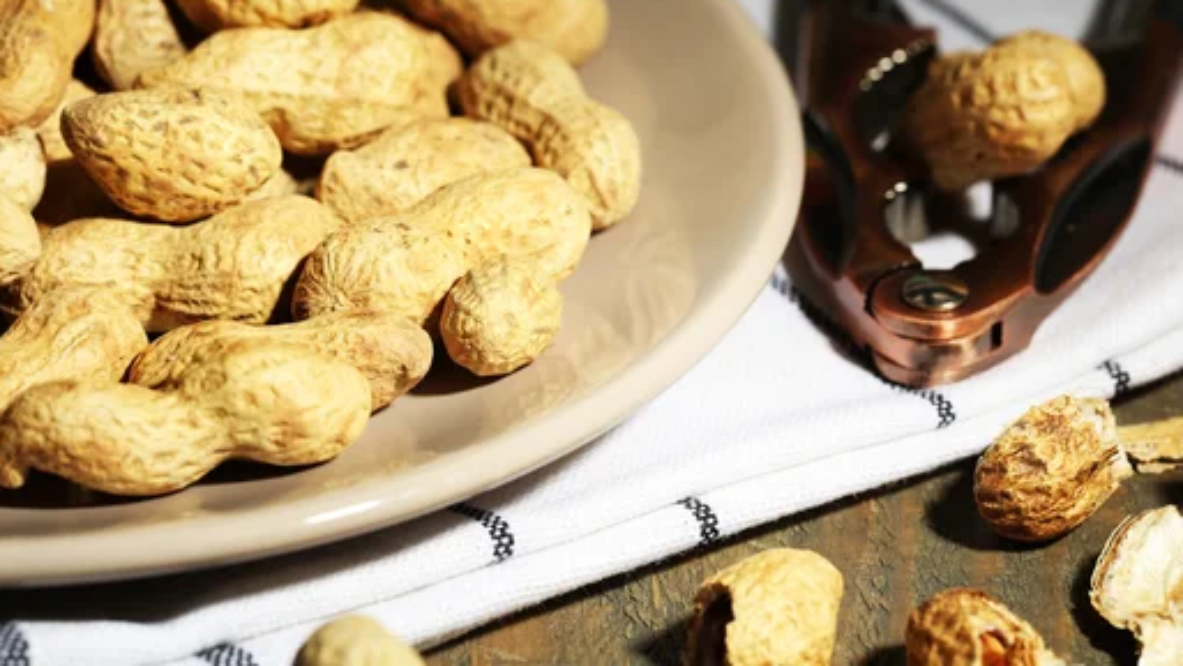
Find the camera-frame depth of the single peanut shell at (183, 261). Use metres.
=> 0.316 m.
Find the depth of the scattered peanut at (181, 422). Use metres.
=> 0.289 m.
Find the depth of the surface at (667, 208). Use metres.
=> 0.339 m.
